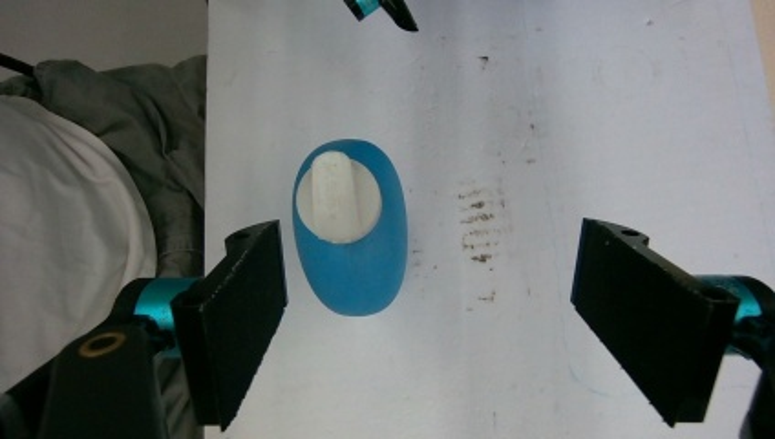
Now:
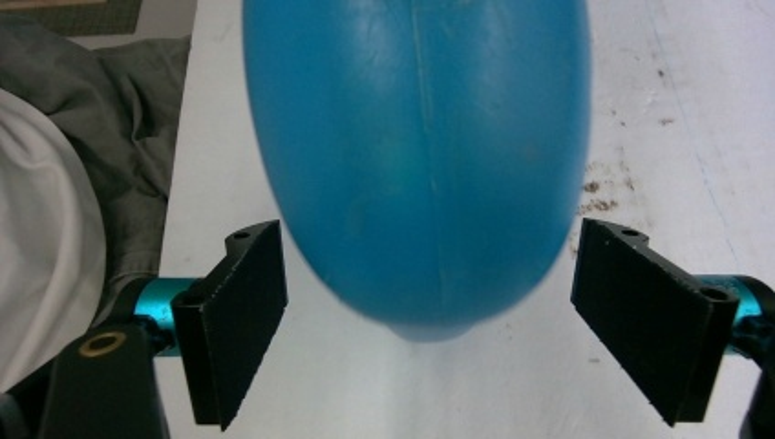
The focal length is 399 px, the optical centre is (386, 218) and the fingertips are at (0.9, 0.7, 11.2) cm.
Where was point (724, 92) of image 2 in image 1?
[569, 142]
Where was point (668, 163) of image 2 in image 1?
[527, 190]
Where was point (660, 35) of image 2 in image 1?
[536, 97]
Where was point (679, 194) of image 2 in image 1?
[530, 210]
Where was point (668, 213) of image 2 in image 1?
[522, 222]
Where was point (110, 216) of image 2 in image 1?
[152, 209]
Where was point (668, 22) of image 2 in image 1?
[542, 88]
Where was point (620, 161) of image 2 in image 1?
[499, 188]
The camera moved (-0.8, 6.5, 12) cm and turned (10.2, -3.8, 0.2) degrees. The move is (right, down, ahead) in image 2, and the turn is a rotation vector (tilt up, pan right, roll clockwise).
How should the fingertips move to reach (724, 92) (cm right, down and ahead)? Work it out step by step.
In image 1: (569, 142)
Lens distortion: small
Corrected for the turn = (569, 142) rotated by (-10.2, 3.8, -0.2) degrees = (598, 212)
Shift in x = 598 - 724 = -126 px
Pixels from centre = 598 - 386 = 212 px
Depth = (focal length × move right - pixels from centre × move ahead) / shift = (399 × (-0.8) - 212 × 12) / (-126) = (-319.2 - 2544) / (-126) = -2863.2 / (-126) = 22.7 cm
Right of the camera ≈ 19.4 cm
Down from the camera ≈ -7.3 cm
From the fingertips = (right, down, depth) - fingertips = (19.4, -7.3, 22.7) - (0.9, 0.7, 11.2) = (18.5, -8.0, 11.5) cm
Would closing now pinch that exact spot? no
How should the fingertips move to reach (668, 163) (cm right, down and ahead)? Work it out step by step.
In image 1: (527, 190)
Lens distortion: small
Corrected for the turn = (527, 190) rotated by (-10.2, 3.8, -0.2) degrees = (558, 261)
Shift in x = 558 - 668 = -110 px
Pixels from centre = 558 - 386 = 172 px
Depth = (focal length × move right - pixels from centre × move ahead) / shift = (399 × (-0.8) - 172 × 12) / (-110) = (-319.2 - 2064) / (-110) = -2383.2 / (-110) = 21.7 cm
Right of the camera = (x - centre x) × depth / focal length = (668 - 386) × 21.7 / 399 = 15.3 cm
Down from the camera = (y - centre y) × depth / focal length = (163 - 218) × 21.7 / 399 = -3.0 cm
From the fingertips = (right, down, depth) - fingertips = (15.3, -3.0, 21.7) - (0.9, 0.7, 11.2) = (14.4, -3.7, 10.5) cm
Would closing now pinch that exact spot? no
